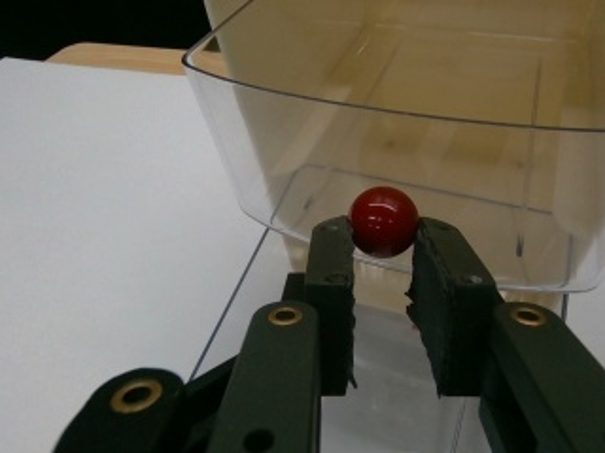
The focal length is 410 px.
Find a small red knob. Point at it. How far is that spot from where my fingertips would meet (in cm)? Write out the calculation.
Where the fingertips would meet: pixel (381, 250), depth ≈ 11.2 cm
Small red knob: pixel (384, 221), depth ≈ 10.3 cm
Ahead = object depth - fingertip depth = 10.3 - 11.2 = -0.9 cm
Right of the fingertips ≈ 0.0 cm
Down from the fingertips ≈ -0.8 cm
Straight-line distance = sqrt(ahead^2 + right^2 + down^2) = sqrt((-0.9)^2 + 0.0^2 + (-0.8)^2) = 1.2 cm
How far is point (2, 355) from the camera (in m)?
0.24
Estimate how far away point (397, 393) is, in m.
0.21
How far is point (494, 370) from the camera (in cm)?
7.3
